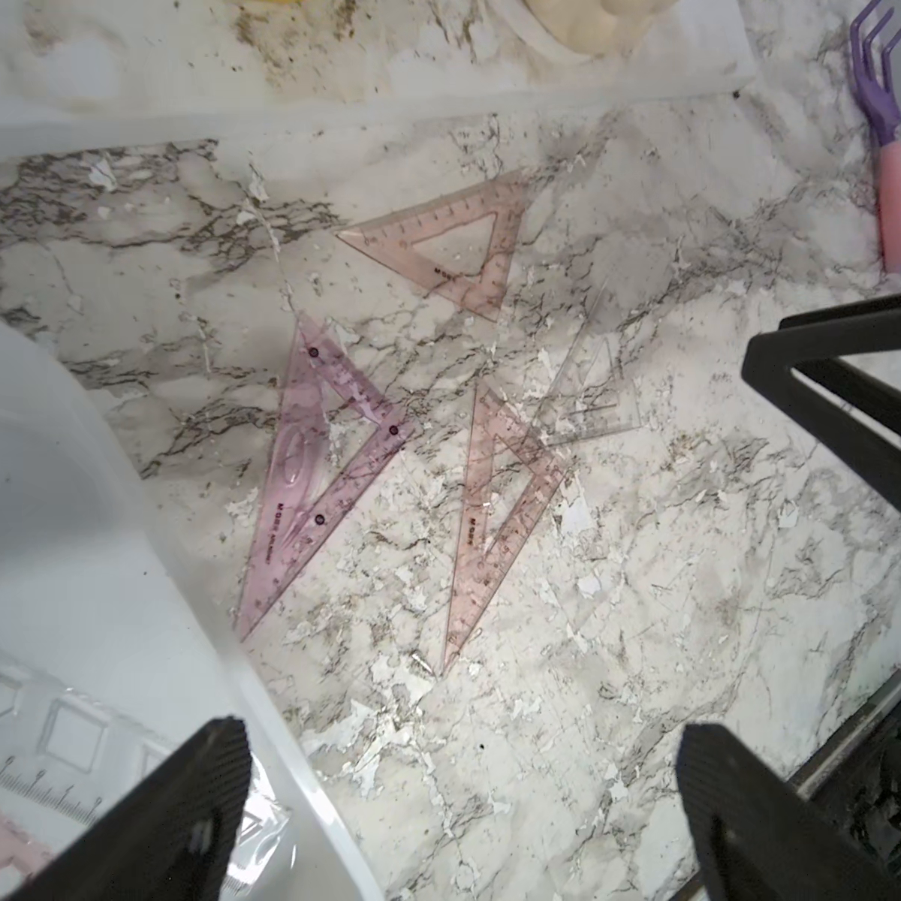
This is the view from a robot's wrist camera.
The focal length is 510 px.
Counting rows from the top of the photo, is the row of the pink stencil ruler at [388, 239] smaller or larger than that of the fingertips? smaller
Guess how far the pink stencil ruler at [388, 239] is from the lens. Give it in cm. 24.0
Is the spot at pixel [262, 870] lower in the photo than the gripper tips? yes
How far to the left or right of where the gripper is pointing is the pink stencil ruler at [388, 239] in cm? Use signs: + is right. -3.5
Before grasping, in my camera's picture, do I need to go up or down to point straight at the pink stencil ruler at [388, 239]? up
